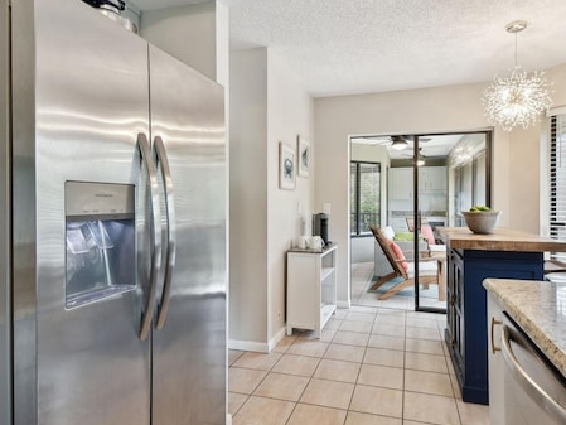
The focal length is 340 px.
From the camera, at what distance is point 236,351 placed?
3.01m

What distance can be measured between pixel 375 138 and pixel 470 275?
2499 mm

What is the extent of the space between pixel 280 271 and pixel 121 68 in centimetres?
235

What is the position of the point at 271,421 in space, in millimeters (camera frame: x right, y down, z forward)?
(-54, 1226, 1989)

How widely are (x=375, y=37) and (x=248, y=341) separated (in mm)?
2758

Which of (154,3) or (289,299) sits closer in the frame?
(154,3)

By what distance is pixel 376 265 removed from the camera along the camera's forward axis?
4.58 metres

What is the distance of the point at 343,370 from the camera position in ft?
8.37

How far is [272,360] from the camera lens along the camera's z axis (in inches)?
110

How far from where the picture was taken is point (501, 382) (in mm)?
1070

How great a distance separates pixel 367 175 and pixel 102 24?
150 inches

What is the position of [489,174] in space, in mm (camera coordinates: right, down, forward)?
(2327, -425, 3538)

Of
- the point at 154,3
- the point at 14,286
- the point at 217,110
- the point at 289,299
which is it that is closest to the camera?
the point at 14,286

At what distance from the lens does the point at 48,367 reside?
3.25 feet

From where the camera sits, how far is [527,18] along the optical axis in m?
2.26

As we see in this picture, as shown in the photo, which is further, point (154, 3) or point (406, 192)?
point (406, 192)

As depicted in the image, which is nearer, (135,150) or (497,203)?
(135,150)

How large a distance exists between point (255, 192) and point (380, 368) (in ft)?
5.80

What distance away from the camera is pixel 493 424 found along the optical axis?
118cm

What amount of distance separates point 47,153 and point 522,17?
2937 mm

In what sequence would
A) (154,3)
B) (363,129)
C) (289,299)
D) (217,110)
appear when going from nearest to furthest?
(217,110) < (154,3) < (289,299) < (363,129)

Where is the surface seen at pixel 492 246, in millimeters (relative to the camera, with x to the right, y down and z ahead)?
(1250, 202, 1872)

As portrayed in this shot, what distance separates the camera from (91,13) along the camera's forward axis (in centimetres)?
111
